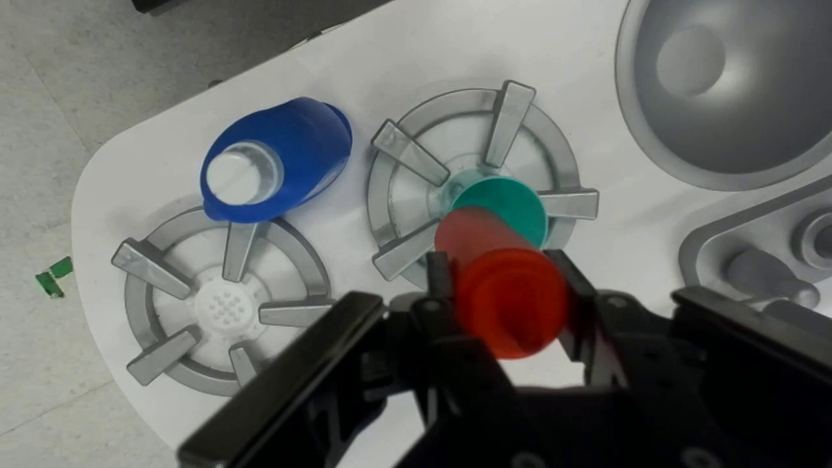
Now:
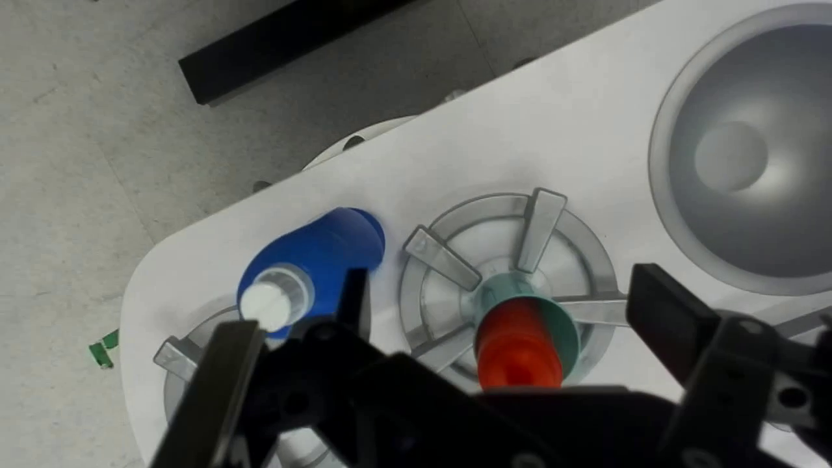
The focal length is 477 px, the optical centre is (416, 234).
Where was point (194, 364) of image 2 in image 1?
[157, 266]
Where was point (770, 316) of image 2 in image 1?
[716, 212]
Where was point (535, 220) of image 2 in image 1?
[504, 112]
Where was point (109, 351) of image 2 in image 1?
[58, 280]
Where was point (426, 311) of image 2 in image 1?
[393, 210]
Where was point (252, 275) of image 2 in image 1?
[218, 151]
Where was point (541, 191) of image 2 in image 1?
[510, 83]
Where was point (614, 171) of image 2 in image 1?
[582, 67]
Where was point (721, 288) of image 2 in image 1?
[674, 186]
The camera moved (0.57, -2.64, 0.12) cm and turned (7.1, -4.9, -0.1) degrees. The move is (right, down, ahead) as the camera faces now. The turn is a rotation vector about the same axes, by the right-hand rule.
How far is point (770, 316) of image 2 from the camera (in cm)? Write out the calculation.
Match in image 1: (716, 212)
Lens distortion: small
Without the rotation = (716, 212) rotated by (-7.1, 4.9, 0.1) degrees = (777, 272)
Disparity in y = 272 − 316 = -44 px
Pixels from centre = 272 − 234 = 38 px
Depth = (focal length × move down − pixels from centre × move ahead) / disparity = (477 × (-2.64) − 38 × 0.12) / (-44) = (-1259.28 − 4.56) / (-44) = -1263.84 / (-44) = 28.7 cm
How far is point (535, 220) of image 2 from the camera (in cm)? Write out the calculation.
Match in image 1: (504, 112)
Lens distortion: small
Without the rotation = (504, 112) rotated by (-7.1, 4.9, 0.1) degrees = (545, 172)
Disparity in y = 172 − 220 = -48 px
Pixels from centre = 172 − 234 = -62 px
Depth = (focal length × move down − pixels from centre × move ahead) / disparity = (477 × (-2.64) − (-62) × 0.12) / (-48) = (-1259.28 − (-7.44)) / (-48) = -1251.84 / (-48) = 26.1 cm
